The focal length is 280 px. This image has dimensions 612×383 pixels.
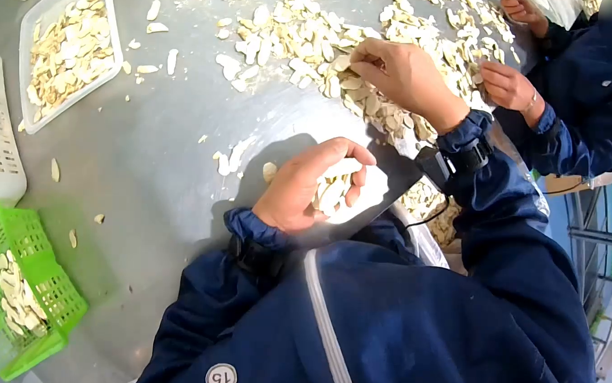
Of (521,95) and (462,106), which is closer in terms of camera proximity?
(462,106)

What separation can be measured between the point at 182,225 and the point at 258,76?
22.4cm

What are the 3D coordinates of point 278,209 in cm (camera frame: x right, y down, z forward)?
(-3.0, 2.0, 30.2)

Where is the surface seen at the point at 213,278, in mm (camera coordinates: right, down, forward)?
(-101, 96, 284)

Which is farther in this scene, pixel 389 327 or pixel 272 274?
pixel 272 274

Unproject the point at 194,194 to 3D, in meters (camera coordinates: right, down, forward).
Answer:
(-0.146, 0.005, 0.347)

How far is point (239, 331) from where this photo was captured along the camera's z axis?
0.233 m

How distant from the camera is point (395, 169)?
1.329 feet

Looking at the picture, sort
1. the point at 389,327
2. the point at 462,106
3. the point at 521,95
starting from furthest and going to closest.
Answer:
1. the point at 521,95
2. the point at 462,106
3. the point at 389,327

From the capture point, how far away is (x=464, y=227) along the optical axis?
33.1 centimetres

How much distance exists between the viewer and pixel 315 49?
35.8cm

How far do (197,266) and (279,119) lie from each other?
214mm

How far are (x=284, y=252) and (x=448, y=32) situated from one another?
484mm

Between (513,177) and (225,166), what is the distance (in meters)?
0.361

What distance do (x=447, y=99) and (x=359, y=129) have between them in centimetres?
13.8

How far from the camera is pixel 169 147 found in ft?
1.093

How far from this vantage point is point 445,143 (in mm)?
297

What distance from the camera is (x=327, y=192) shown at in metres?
0.305

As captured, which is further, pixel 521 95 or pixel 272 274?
pixel 521 95

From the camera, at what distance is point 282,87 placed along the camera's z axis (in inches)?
14.19

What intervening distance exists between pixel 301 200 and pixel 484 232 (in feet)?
0.768

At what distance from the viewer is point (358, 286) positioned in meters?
0.217

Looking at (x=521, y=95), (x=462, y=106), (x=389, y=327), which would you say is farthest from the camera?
(x=521, y=95)
